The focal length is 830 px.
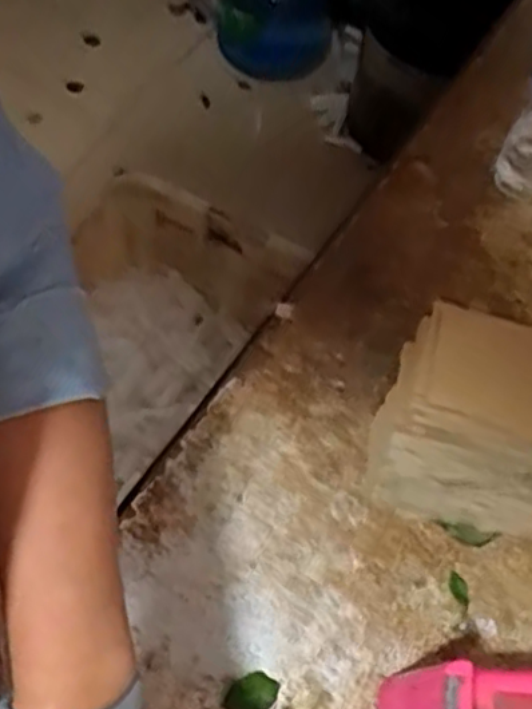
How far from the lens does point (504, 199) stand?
2.703 feet

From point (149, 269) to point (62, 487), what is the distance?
111.4 cm

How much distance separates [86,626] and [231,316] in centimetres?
107.6

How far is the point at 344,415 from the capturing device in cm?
68.4

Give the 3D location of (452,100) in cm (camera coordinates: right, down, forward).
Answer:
(21.2, -28.8, 103.8)

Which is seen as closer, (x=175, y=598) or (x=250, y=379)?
(x=175, y=598)

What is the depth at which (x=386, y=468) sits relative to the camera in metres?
0.598

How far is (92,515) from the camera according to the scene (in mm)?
391

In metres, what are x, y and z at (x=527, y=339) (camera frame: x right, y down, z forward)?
(0.170, -0.007, 0.572)

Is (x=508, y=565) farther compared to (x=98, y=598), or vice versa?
(x=508, y=565)

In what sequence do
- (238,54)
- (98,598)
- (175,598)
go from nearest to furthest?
(98,598) < (175,598) < (238,54)

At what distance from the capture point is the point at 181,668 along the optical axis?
571mm

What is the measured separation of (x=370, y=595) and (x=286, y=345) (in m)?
0.223

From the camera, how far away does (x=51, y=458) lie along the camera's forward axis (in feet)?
1.264

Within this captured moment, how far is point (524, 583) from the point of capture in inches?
24.98

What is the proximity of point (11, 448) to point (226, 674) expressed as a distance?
0.923 feet

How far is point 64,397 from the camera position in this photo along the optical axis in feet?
1.274

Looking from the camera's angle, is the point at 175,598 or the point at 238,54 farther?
the point at 238,54

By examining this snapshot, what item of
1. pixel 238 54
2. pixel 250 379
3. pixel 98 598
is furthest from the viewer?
pixel 238 54

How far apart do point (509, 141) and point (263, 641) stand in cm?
49.6

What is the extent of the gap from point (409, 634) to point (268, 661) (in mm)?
107

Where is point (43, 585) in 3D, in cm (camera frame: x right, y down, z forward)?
(-10.4, 10.8, 36.9)

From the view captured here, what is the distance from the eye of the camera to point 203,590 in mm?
603
